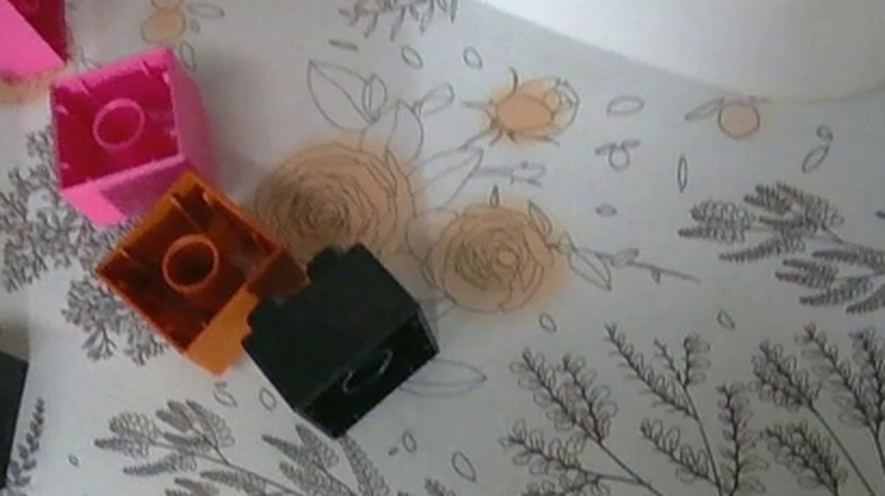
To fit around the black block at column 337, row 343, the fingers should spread 3.1 cm.
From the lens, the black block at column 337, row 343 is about 16.1 cm away.
